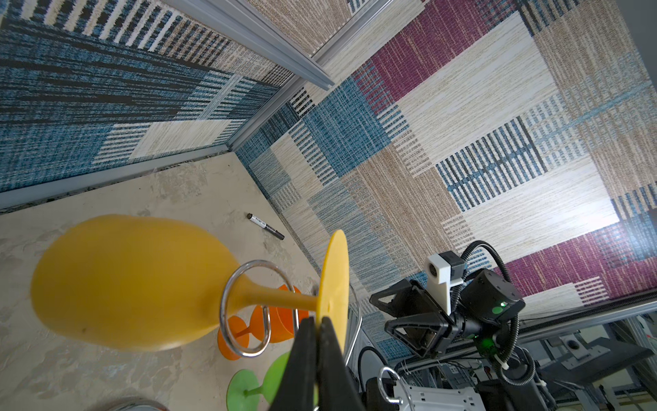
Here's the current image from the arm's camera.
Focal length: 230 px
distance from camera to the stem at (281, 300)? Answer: Approx. 12.3 cm
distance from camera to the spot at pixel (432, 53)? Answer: Approx. 58.6 cm
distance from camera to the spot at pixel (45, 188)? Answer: Approx. 35.5 cm
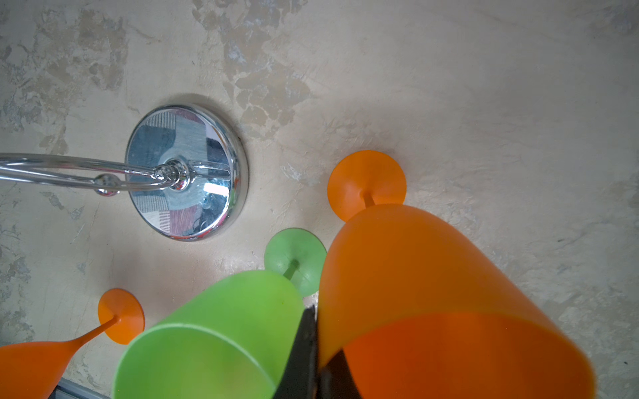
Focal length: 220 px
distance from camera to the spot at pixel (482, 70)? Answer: Approx. 20.5 cm
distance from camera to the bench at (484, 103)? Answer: Approx. 20.7 cm
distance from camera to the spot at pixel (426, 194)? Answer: Approx. 22.4 cm
